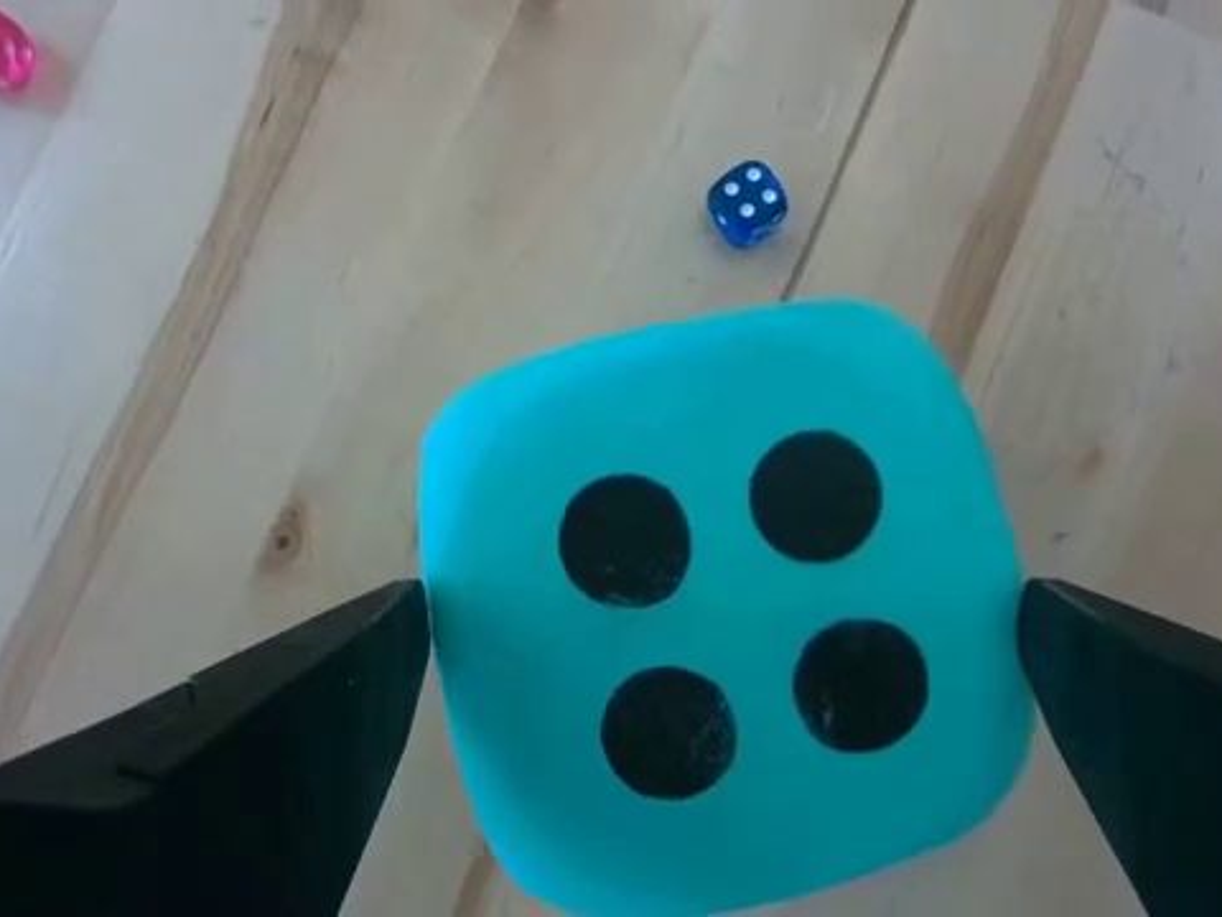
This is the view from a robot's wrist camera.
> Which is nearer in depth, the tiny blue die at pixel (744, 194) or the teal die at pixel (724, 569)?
The teal die
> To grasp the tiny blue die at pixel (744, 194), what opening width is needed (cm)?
1.7 cm
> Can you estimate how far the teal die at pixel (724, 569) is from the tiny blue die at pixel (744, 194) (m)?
0.100 m
